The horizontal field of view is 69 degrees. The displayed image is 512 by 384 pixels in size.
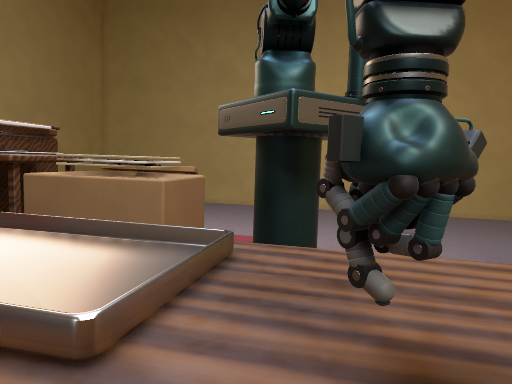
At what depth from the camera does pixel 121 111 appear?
5.73 m

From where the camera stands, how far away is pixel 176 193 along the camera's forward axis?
6.619 ft

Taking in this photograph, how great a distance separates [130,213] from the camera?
6.296 ft

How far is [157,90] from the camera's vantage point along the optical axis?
557.3 centimetres

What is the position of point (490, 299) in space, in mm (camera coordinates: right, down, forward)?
(260, 119, 411)

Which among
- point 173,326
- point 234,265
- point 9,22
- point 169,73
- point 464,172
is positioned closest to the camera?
point 464,172

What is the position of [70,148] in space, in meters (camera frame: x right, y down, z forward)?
(-2.559, -0.600, 5.120)

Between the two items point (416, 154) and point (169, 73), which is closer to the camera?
point (416, 154)

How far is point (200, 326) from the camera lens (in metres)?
0.32

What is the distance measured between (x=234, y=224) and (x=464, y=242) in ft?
6.92

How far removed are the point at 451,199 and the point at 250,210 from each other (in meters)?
4.58

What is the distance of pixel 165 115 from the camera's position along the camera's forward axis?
18.296 ft

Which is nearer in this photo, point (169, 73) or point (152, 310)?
point (152, 310)

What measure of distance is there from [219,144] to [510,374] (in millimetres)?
5277

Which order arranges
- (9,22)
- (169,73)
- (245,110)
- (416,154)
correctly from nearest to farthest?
1. (416,154)
2. (245,110)
3. (9,22)
4. (169,73)

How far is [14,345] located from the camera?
0.27 meters

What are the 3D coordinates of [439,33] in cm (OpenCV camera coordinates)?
(12.4, -10.8, 25.2)

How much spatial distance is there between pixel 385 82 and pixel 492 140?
17.287ft

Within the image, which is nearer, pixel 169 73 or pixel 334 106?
pixel 334 106

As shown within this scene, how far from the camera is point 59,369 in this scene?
9.92 inches

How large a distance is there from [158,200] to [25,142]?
162.1cm

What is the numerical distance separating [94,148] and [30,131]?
291.6cm

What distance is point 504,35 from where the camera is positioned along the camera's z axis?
4.52m
